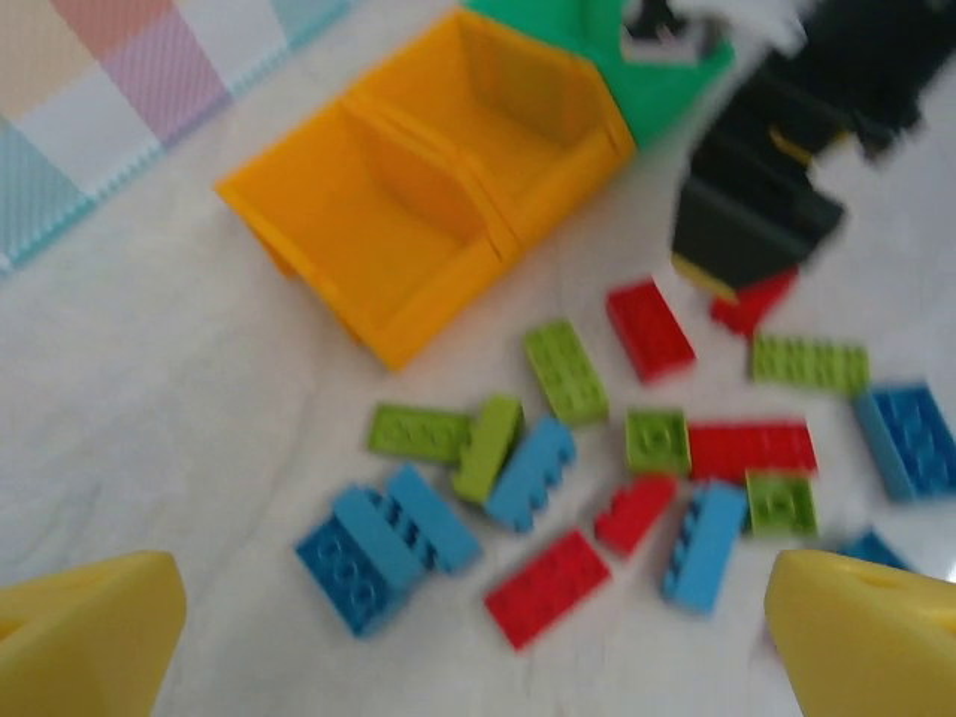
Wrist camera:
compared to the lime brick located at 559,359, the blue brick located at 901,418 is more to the right in this shot.
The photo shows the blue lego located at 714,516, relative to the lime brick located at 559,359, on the right.
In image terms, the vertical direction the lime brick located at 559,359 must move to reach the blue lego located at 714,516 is down.
